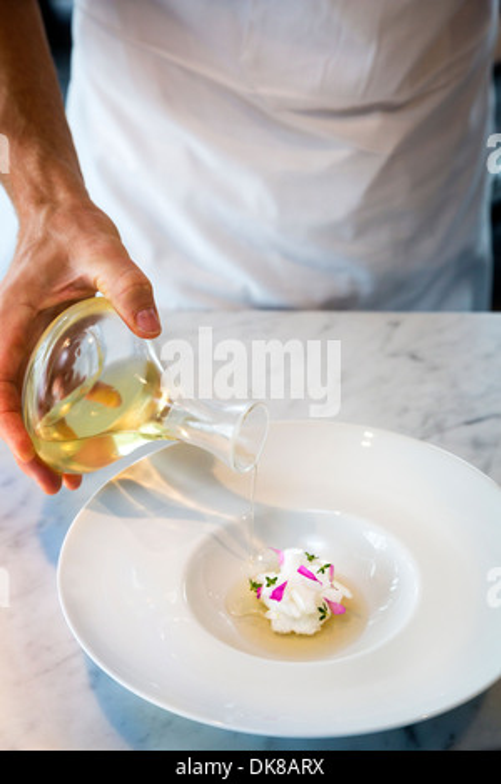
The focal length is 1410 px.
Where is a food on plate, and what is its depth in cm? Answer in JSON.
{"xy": [299, 593], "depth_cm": 75.5}
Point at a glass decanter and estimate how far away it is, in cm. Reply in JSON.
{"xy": [121, 399], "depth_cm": 81.7}
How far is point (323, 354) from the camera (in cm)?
100.8
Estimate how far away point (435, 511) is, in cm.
79.9
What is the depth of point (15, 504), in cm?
85.7
